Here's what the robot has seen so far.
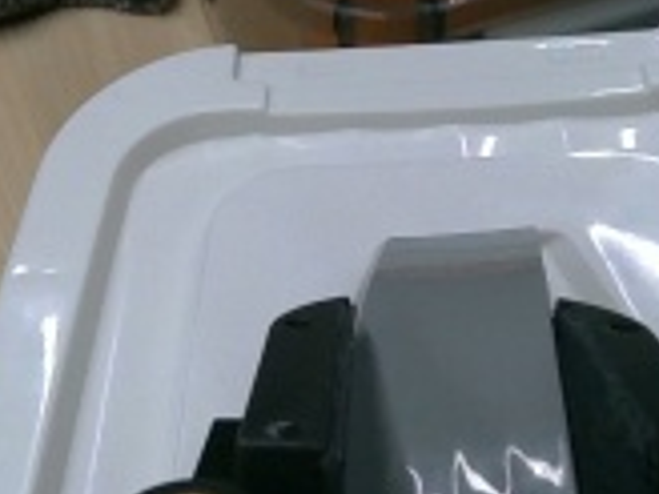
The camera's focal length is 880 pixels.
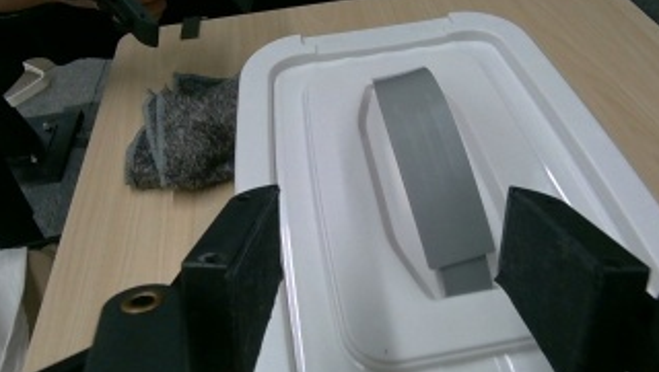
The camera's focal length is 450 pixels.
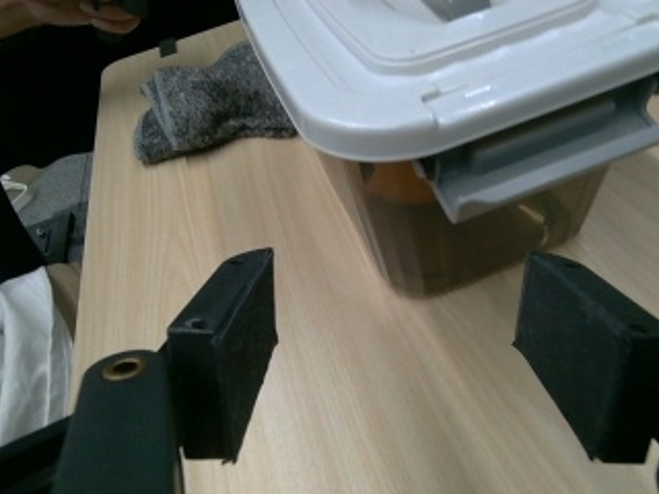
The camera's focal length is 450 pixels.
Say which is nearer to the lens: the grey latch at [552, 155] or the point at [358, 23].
grey latch at [552, 155]
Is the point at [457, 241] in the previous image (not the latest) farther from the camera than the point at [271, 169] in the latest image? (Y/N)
N
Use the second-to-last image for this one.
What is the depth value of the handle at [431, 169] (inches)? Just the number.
6
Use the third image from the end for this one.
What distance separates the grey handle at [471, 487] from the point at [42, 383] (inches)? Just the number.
3
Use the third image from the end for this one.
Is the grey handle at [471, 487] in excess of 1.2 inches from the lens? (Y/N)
Y
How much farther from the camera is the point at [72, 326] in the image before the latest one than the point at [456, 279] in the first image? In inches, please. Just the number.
9
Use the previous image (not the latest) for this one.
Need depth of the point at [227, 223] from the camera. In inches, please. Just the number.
3
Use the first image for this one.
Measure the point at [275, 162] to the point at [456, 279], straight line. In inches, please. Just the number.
3
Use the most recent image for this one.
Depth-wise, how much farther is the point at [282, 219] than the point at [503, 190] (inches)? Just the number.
7
